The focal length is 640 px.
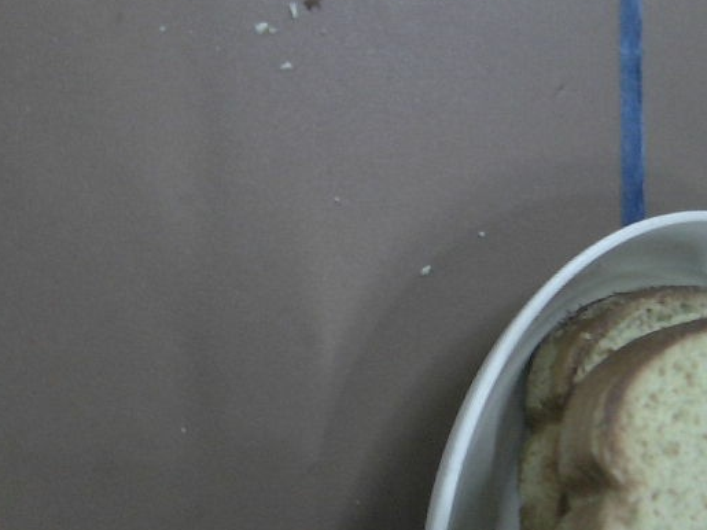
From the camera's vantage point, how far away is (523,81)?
0.625 feet

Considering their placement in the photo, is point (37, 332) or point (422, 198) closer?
point (37, 332)

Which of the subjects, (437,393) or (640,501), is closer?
(640,501)

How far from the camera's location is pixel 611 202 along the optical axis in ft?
0.65

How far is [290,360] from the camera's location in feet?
0.52

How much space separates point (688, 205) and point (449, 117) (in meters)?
0.09

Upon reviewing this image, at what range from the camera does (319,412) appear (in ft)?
0.53

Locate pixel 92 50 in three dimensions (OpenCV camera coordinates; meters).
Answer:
(-0.060, -0.049, 0.149)

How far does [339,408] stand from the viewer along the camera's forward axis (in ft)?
0.53

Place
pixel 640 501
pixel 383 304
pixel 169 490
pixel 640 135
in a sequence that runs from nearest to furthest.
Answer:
pixel 640 501 → pixel 169 490 → pixel 383 304 → pixel 640 135

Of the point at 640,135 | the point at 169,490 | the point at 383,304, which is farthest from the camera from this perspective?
the point at 640,135

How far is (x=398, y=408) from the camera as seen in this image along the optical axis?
168 millimetres

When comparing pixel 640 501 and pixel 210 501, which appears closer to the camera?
pixel 640 501

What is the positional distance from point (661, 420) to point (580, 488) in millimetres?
22

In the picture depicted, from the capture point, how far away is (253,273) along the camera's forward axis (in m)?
0.16

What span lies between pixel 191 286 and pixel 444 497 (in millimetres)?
78

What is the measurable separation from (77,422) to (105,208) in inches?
1.87

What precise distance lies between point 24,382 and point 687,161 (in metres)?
0.21

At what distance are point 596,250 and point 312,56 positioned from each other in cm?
9.3

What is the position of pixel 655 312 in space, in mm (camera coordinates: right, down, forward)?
(79, 12, 164)

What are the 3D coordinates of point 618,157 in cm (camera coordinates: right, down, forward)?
(8.5, -3.5, 20.1)

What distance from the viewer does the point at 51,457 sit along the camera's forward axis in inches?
5.51

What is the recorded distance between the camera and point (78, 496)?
0.463 ft
